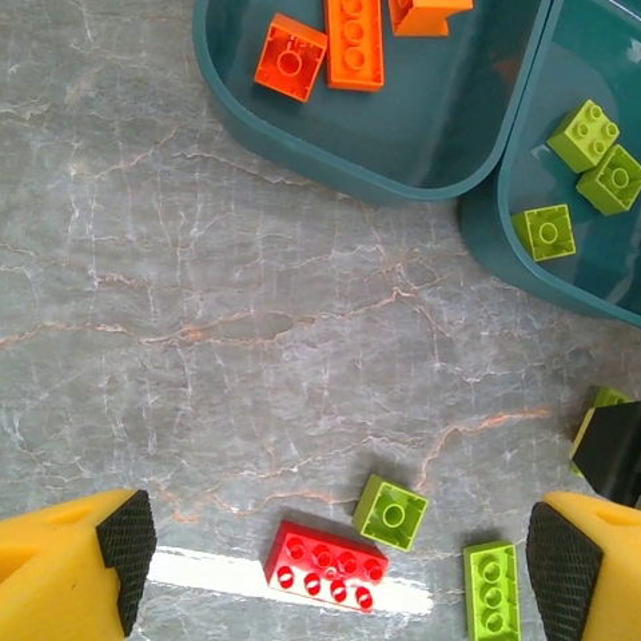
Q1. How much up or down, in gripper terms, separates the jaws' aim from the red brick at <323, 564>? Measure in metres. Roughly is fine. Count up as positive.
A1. -0.17

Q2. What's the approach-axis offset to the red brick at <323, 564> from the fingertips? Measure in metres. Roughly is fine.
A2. 0.13

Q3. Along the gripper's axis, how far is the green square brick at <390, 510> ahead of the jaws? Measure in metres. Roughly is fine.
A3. 0.16

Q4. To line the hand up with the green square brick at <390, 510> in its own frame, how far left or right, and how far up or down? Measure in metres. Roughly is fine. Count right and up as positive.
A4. [0.03, -0.16]

